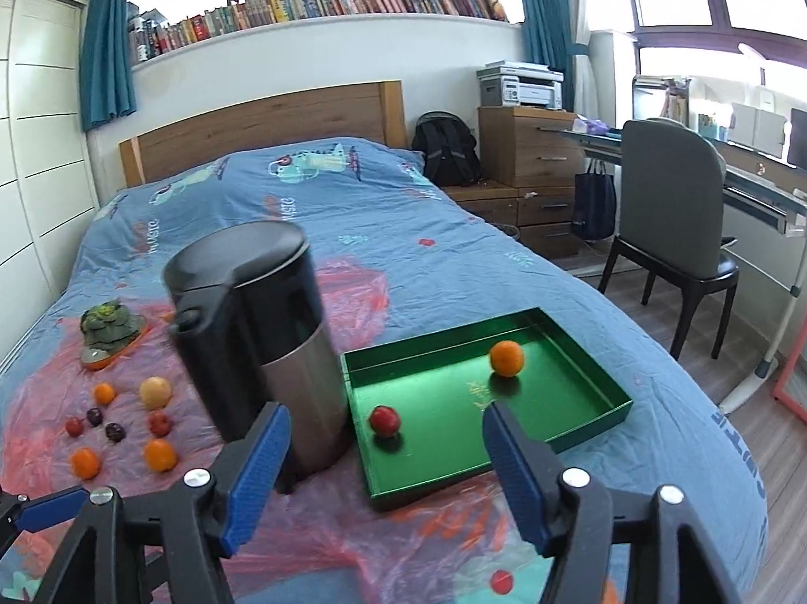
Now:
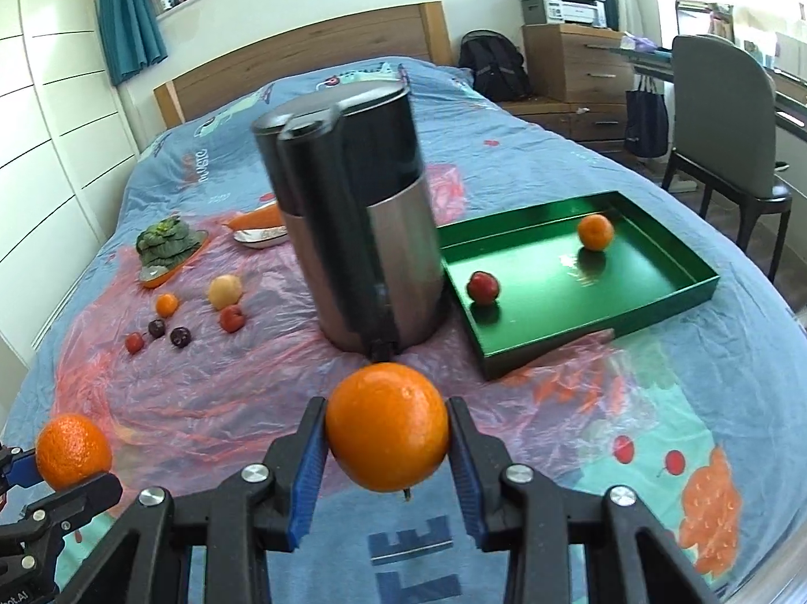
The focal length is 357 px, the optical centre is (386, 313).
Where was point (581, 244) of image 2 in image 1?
[493, 370]
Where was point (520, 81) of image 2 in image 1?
[470, 165]
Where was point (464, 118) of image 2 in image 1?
[405, 210]
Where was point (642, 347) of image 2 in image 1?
hidden
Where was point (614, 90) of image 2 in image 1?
[564, 173]
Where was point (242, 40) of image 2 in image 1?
[207, 104]
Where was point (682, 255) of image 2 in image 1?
[598, 376]
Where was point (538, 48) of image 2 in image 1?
[491, 131]
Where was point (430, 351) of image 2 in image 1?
[327, 482]
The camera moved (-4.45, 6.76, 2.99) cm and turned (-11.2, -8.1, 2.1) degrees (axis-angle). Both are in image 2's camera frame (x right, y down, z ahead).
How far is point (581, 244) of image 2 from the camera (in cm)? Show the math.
Match in image 1: (493, 370)
Lens distortion: too large to triangulate
Depth by eye ≈ 39.5 cm
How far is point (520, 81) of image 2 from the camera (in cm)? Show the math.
Match in image 1: (470, 165)
Lens distortion: too large to triangulate
Depth by eye ≈ 140.6 cm
